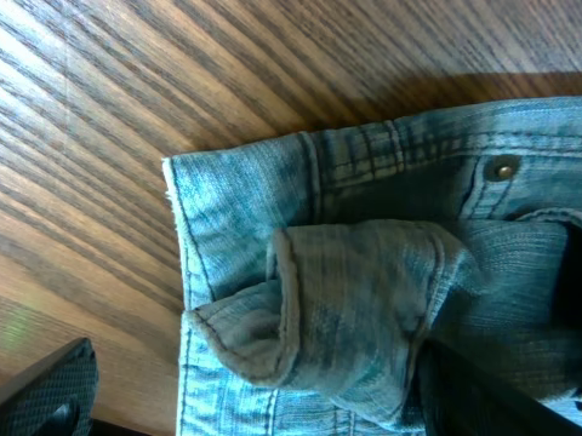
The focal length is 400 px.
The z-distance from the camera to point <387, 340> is 92 mm.
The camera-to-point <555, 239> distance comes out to 117 mm.
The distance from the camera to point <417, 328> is 96 mm.
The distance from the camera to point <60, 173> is 115 mm.
